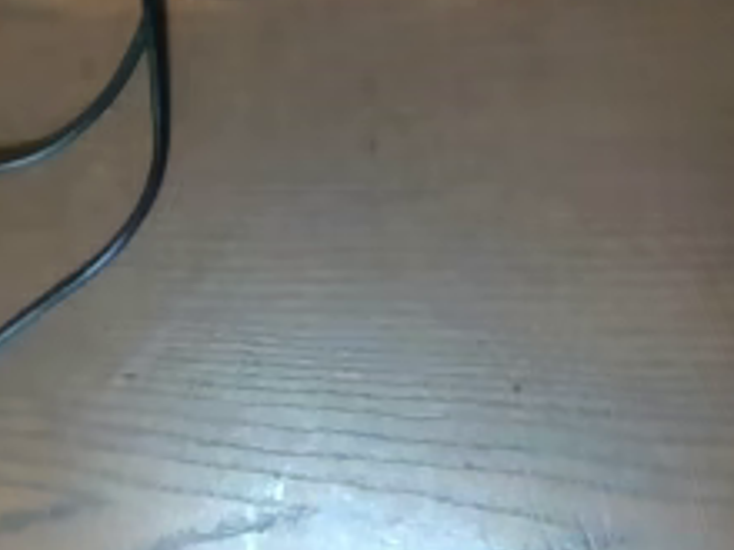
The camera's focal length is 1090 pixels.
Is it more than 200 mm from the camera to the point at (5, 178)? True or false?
true
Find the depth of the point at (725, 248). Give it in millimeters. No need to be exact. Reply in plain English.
I'd estimate 358 mm.
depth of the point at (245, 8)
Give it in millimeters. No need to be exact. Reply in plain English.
It's about 372 mm away.
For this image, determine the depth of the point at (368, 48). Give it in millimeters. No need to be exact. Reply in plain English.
It's roughly 367 mm from the lens.
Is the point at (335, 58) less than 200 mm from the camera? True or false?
false
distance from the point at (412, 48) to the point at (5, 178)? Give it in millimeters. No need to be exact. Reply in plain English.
I'd say 155 mm.
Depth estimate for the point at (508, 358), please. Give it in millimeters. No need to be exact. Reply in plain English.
373 mm.
